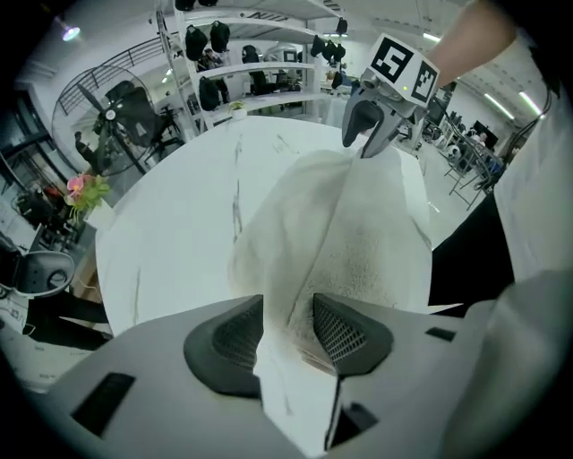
**Question:** Between point column 245, row 238 and the towel at column 358, row 243, what's the distance? Use cm. A rough figure will do.
**Answer:** 13 cm

**Question:** Between point column 192, row 199 and point column 261, row 290, what's the distance? Use cm. A rough figure will do.
**Answer:** 20 cm

**Question:** Between point column 202, row 235 and point column 363, row 219, what's the distance? Use cm. A rough figure will do.
**Answer:** 21 cm

**Question:** Between point column 233, row 146 and point column 397, row 253, what's the distance? Use cm. A rough figure will do.
**Answer:** 40 cm

**Question:** From the camera, how far is point column 397, row 253? Use cm. A rough figure will do.
**Answer:** 14 cm

**Question:** How far into the scene is the towel at column 358, row 243, counting from the camera? Use cm. A rough figure will do.
**Answer:** 14 cm

**Question:** Tell me the distance from the viewpoint to point column 245, row 238. Use cm. A rough figure will do.
**Answer:** 16 cm

